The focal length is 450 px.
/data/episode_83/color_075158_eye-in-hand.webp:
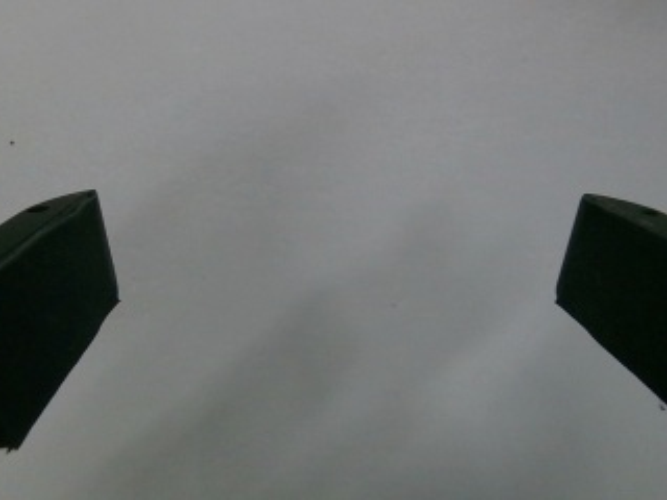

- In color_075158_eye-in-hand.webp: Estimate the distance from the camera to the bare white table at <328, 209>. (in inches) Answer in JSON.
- {"value_in": 6.5}
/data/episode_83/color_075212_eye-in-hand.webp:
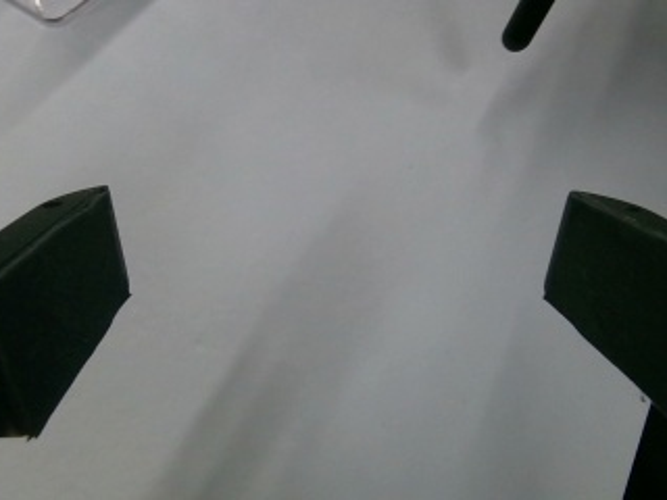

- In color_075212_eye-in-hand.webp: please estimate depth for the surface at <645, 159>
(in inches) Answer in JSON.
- {"value_in": 8.3}
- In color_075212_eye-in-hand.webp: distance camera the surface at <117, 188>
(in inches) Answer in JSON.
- {"value_in": 7.0}
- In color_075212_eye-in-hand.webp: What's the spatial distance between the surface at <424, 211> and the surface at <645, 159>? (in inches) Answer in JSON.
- {"value_in": 4.3}
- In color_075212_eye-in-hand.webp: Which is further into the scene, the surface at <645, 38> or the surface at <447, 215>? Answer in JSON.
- {"value": "surface at <645, 38>"}
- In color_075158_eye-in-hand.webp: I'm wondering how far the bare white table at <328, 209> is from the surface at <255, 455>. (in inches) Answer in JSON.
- {"value_in": 3.4}
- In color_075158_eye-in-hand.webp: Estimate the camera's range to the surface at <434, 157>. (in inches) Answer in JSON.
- {"value_in": 6.9}
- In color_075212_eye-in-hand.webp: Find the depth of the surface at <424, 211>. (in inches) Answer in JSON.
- {"value_in": 7.4}
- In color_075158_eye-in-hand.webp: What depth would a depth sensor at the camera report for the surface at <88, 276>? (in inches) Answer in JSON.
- {"value_in": 3.2}
